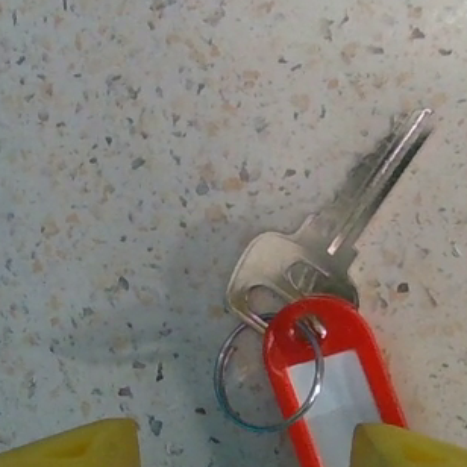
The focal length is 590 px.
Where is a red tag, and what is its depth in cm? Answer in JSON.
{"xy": [358, 393], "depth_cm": 11.3}
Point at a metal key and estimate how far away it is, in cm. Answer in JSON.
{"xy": [300, 264], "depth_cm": 11.6}
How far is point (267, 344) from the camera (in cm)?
11.5
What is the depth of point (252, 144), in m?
0.118
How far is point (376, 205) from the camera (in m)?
0.111
